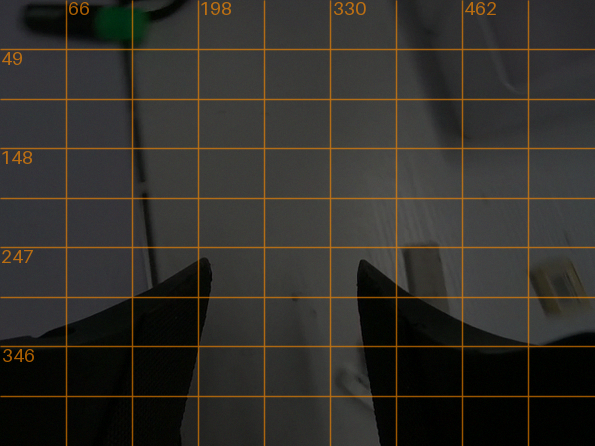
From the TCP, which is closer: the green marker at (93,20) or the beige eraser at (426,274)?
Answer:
beige eraser
